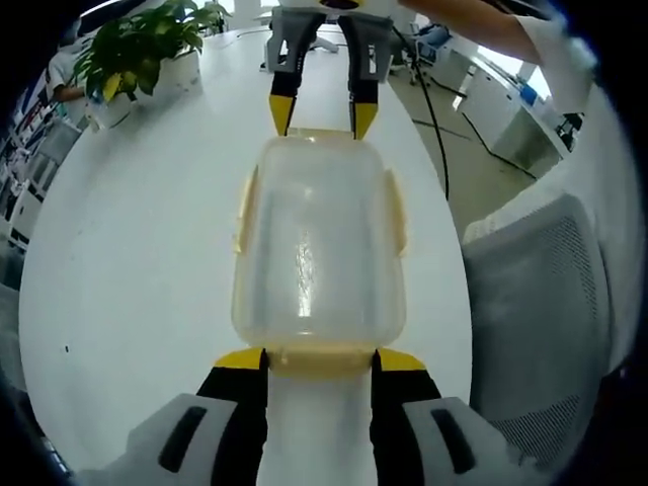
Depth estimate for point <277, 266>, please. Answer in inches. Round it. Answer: 8 in.
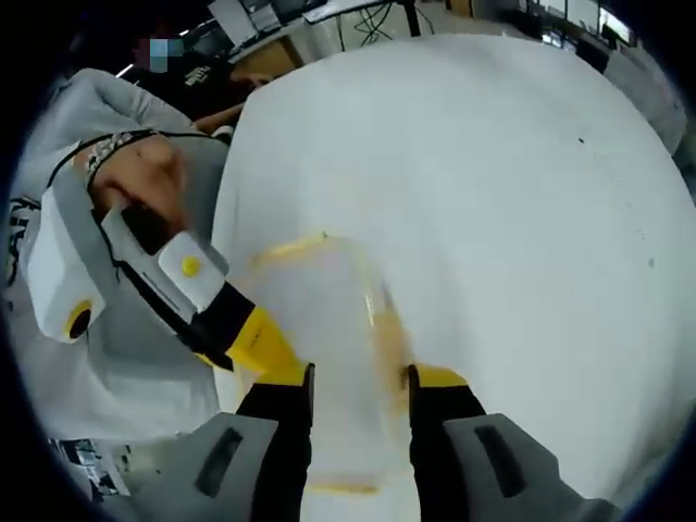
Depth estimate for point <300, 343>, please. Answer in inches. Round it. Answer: 8 in.
